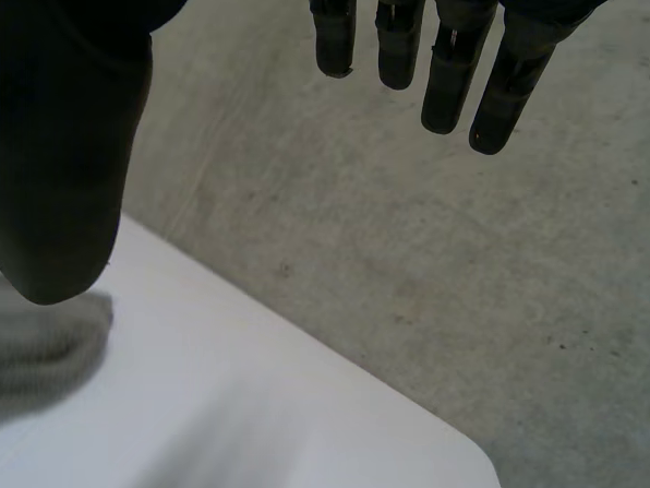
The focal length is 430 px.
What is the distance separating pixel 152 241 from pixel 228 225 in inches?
5.02

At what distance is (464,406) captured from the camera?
717 millimetres

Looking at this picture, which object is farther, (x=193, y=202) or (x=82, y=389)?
(x=193, y=202)

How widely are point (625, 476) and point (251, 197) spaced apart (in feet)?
2.455

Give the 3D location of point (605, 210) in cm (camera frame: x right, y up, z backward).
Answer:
(41.1, 5.0, -63.4)

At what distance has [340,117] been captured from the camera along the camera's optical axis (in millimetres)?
672

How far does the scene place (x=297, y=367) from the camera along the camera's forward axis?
0.624 m

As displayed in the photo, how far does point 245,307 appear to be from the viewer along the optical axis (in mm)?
690

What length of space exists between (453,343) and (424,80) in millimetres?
414

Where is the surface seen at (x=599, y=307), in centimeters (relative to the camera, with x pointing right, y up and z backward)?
(41.6, -9.6, -65.8)

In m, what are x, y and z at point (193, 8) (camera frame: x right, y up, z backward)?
(-0.212, 0.381, -0.679)

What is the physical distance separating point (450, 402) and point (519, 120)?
0.458 meters

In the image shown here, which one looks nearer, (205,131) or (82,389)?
(82,389)

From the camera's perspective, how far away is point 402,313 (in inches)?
27.83

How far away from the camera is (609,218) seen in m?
0.636

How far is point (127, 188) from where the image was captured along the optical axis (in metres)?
0.748

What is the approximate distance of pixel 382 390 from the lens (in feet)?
2.302

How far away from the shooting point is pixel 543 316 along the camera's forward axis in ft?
2.209

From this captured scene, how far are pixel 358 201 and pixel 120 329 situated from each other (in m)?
0.390

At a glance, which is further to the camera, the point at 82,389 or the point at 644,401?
the point at 644,401

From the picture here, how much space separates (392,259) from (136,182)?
459 mm
